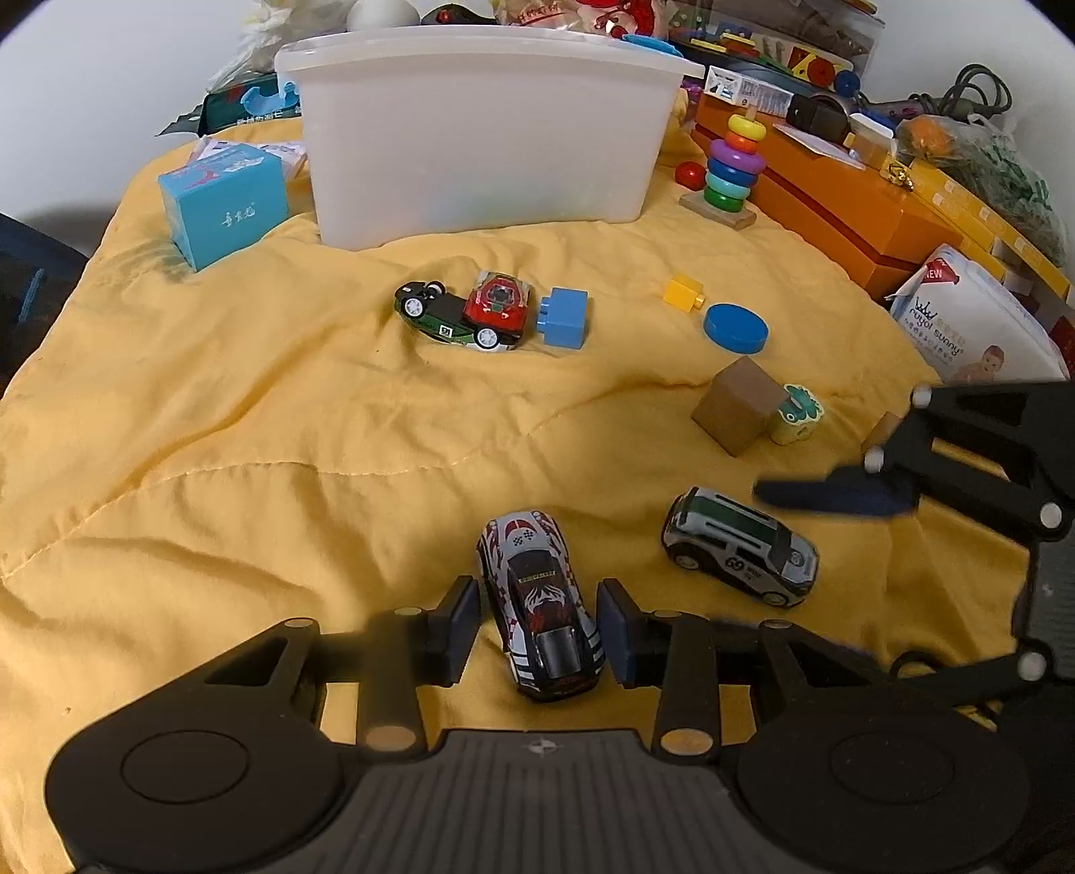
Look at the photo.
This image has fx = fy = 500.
Q: To drag the white race car across to the orange case @ column 840, row 202, does it go up or down in the image?
A: down B: up
A: B
Q: Should the blue disc be moved right or left so that it lands in the horizontal middle of the photo?
A: right B: left
A: B
Q: Check this for me: is the white race car wider than 10 mm?
A: Yes B: No
A: A
Q: With the white race car as the destination, does the yellow brick @ column 684, row 293 travel closer to the camera or farther from the camera?
A: farther B: closer
A: B
